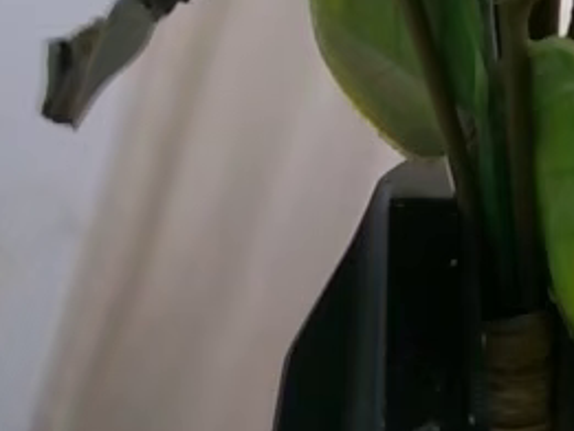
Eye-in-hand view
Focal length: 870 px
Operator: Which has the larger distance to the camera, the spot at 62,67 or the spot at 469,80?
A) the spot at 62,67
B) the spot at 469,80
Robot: A
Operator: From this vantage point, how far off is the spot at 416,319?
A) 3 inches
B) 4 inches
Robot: A
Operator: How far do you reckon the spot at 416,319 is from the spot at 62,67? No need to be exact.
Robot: 3 inches
